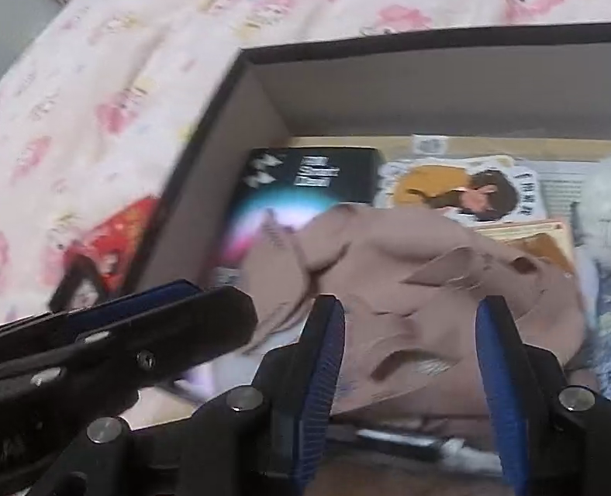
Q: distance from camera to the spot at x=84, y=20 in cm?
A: 85.8 centimetres
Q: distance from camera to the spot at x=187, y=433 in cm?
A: 7.7 centimetres
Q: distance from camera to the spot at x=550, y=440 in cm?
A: 6.9 centimetres
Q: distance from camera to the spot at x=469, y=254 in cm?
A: 20.9 centimetres
